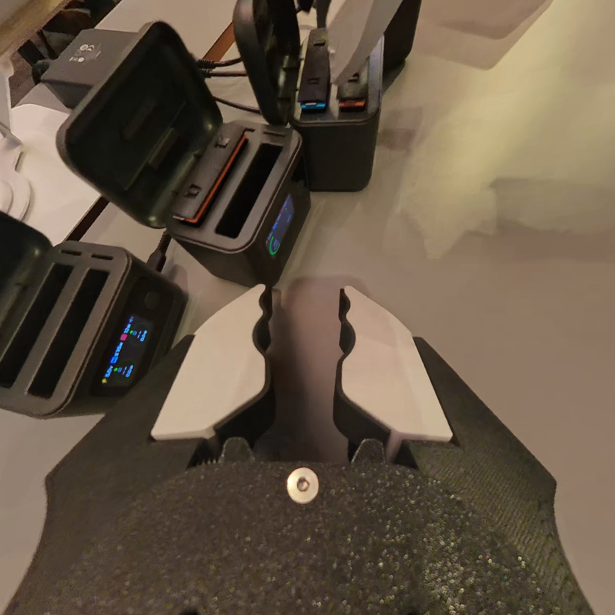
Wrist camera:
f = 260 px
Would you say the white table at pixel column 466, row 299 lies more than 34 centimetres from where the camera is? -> no
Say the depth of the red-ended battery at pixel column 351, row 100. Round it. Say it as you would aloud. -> thirteen centimetres
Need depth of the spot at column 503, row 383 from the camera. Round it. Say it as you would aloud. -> thirteen centimetres
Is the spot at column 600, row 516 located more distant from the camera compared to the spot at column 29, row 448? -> no
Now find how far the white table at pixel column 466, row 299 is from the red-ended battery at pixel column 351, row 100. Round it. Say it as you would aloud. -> twelve centimetres
